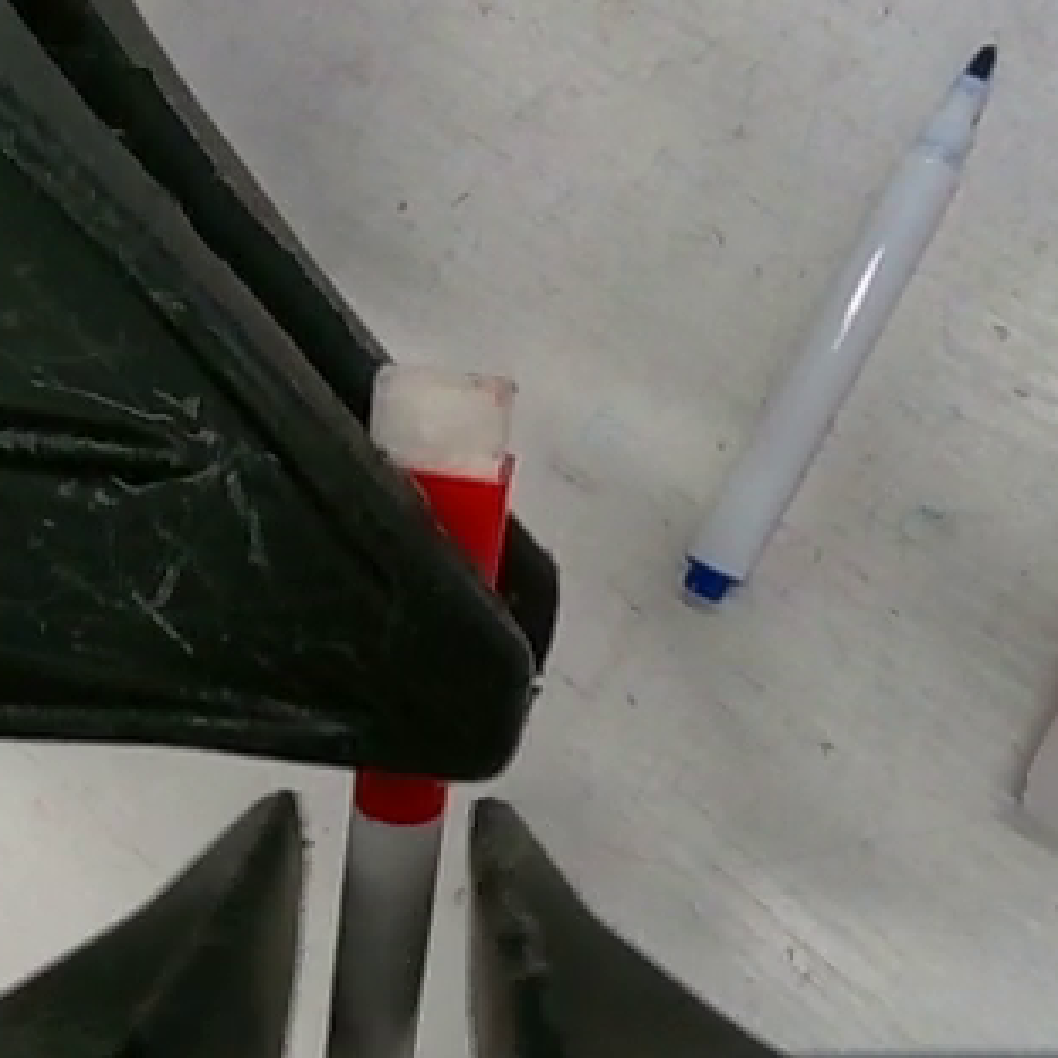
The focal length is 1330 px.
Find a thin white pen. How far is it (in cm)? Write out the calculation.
Pixel: (751, 510)
Edge pixels: (698, 600), (996, 52)
Size in pixels = √((996 - 698)² + (600 - 52)²) = 624 px
Real size ≈ 8.9 cm
Depth = focal length · real size / size in pixels = 1330 · 8.9 / 624 = 19.0 cm
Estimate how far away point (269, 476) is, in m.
0.10
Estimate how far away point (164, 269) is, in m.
0.10
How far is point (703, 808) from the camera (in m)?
0.22
